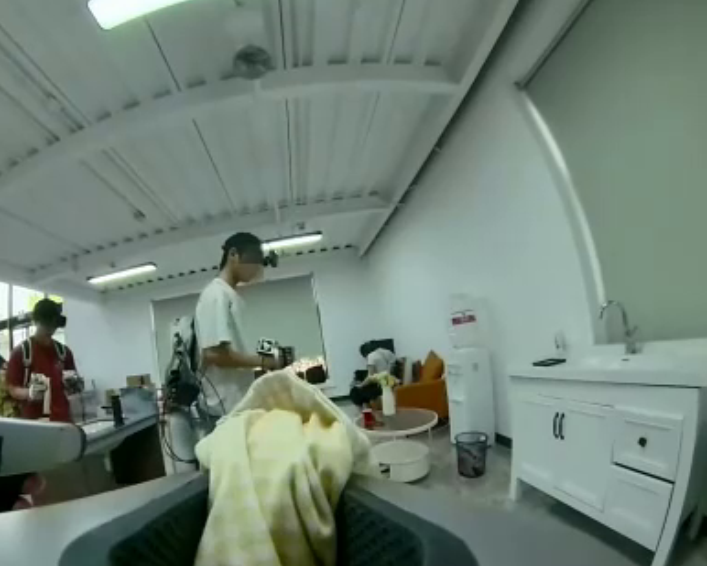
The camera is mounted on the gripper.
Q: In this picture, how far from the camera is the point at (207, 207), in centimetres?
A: 290.3
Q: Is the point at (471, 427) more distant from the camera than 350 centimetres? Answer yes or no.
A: No.
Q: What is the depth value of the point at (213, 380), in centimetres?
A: 96.7
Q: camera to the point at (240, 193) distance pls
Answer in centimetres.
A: 286.7
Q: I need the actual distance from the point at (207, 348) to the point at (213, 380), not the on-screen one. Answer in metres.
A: 0.137
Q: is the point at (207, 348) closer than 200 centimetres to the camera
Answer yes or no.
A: Yes.
